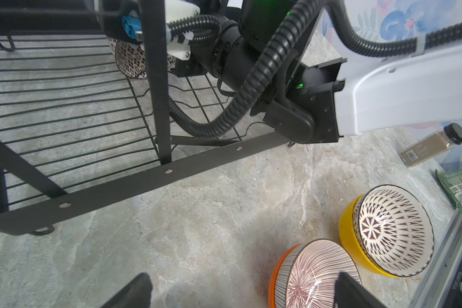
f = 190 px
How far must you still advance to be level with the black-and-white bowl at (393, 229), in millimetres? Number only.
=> 167
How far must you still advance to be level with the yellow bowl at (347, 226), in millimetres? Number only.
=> 151
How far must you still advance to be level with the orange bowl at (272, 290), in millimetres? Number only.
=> 68
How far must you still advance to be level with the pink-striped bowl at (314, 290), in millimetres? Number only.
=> 92
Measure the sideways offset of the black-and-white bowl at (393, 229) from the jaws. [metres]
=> right by 0.241
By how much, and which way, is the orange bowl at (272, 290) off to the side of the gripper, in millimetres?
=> right by 33
